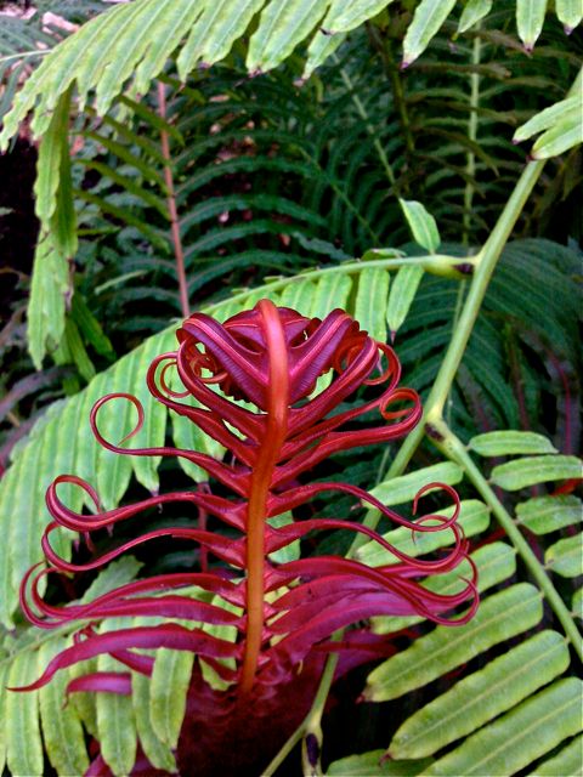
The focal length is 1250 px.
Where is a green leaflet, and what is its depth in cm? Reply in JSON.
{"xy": [482, 696], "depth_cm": 47.4}
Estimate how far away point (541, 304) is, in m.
0.67
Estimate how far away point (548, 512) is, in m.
0.53
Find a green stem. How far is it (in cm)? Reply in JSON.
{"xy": [471, 137], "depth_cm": 80.2}
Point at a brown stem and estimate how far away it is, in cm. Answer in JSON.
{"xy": [173, 205], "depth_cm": 76.4}
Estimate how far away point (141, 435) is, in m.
0.57
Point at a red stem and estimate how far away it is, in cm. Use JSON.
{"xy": [261, 486], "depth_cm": 40.3}
